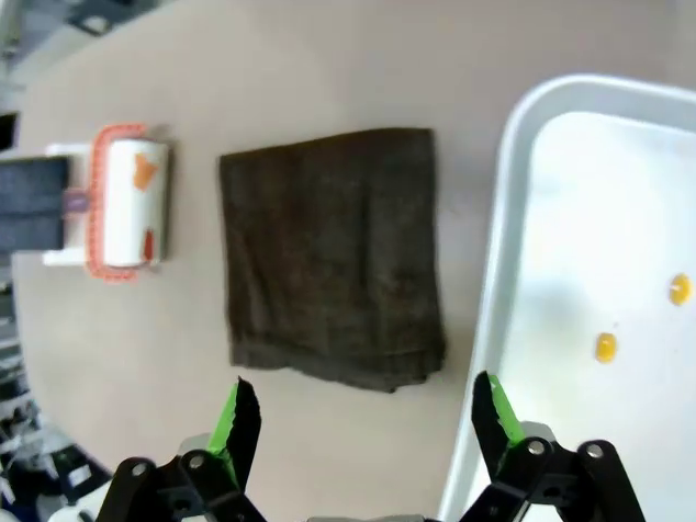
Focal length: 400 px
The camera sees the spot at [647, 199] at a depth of 18.5 cm.
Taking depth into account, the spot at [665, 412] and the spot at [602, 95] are 19.9 cm apart.
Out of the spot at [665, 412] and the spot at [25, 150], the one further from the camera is the spot at [25, 150].
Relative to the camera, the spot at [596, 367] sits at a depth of 20.4 cm.
